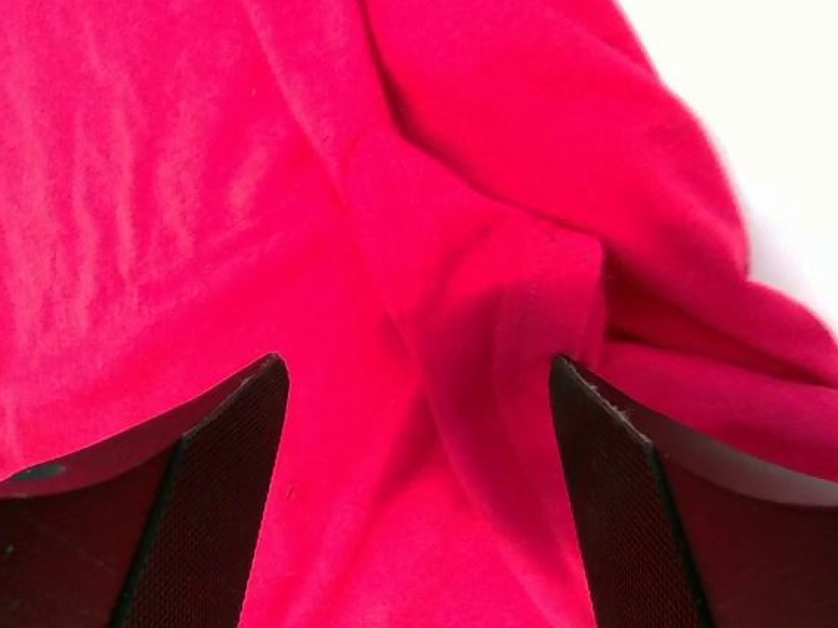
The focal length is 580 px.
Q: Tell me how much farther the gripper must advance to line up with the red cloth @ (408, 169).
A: Around 0.050 meters
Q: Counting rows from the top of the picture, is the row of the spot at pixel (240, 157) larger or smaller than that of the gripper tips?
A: Smaller
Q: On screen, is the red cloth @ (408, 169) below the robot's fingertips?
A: No
